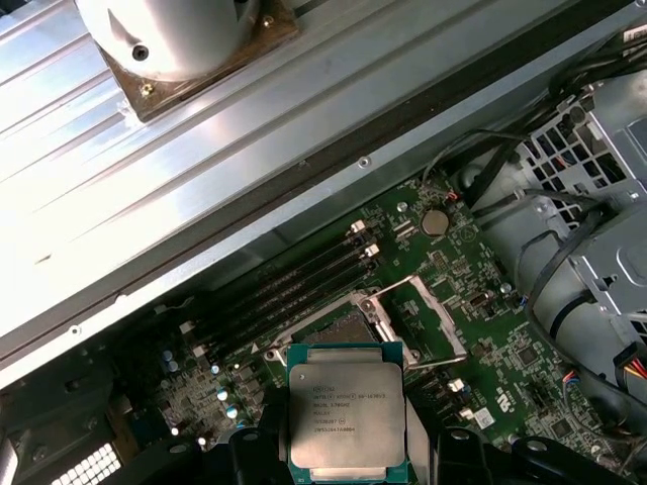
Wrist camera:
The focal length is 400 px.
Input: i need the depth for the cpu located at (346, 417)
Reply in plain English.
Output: Estimated at 14.4 centimetres.
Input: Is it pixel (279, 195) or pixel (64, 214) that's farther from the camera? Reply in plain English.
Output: Pixel (64, 214) lies farther out.
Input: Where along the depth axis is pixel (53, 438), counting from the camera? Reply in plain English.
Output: Close to 20.9 centimetres.
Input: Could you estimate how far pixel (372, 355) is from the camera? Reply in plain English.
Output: Close to 15.4 centimetres.
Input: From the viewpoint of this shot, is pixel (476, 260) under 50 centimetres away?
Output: Yes
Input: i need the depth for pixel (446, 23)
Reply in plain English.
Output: 32.6 centimetres from the camera.
